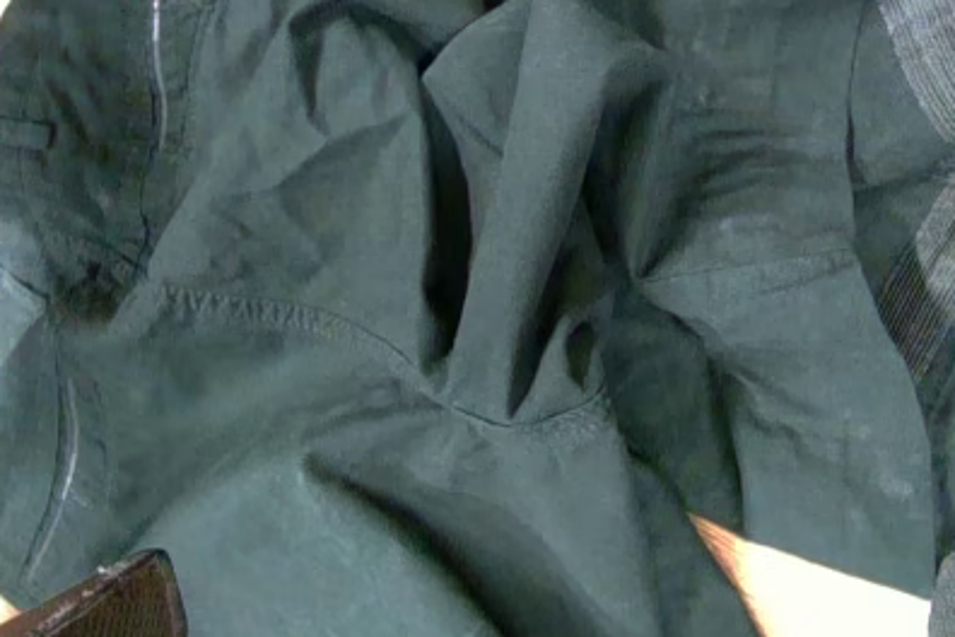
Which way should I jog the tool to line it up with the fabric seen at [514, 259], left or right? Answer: Left.
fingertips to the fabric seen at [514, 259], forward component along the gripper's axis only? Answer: 5.0 in.
